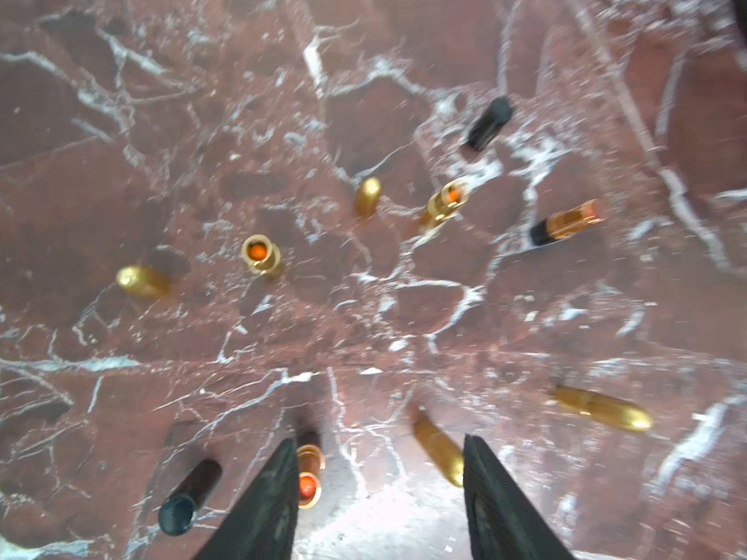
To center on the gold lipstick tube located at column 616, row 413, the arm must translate right.
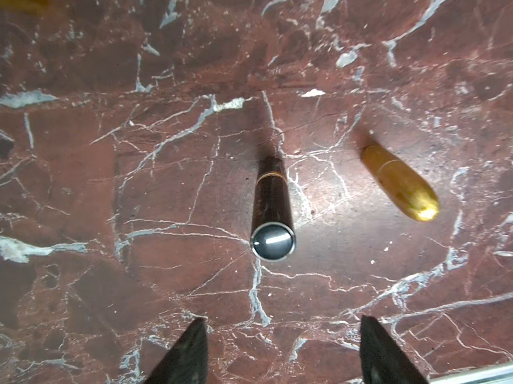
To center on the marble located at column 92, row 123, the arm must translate left.
